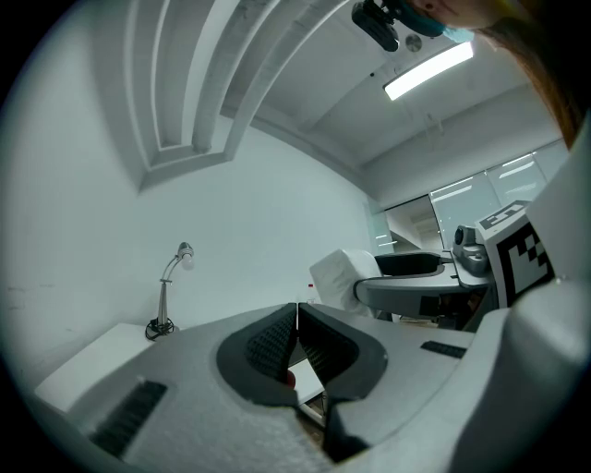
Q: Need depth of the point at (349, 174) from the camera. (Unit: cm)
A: 240.8 centimetres
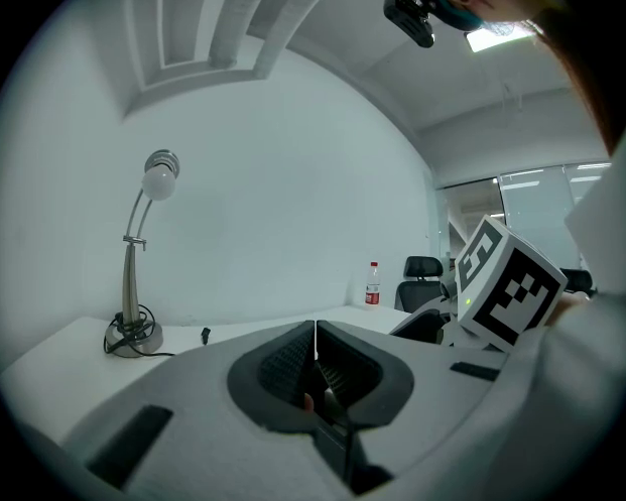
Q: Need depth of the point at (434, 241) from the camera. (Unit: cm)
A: 157.5 centimetres
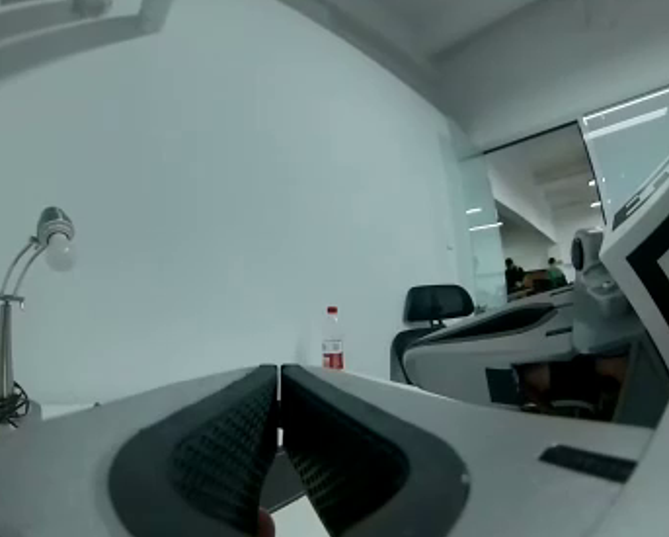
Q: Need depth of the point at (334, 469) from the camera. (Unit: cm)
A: 8.2 centimetres
